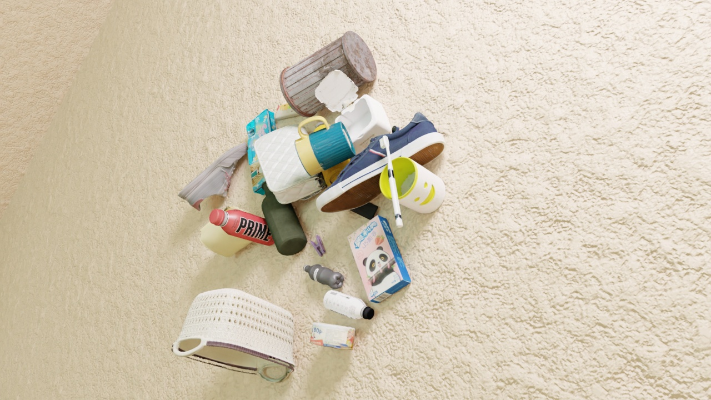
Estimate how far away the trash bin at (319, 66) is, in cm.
119.7
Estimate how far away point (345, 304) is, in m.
1.00
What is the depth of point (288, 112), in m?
1.33
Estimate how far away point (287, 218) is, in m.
1.17
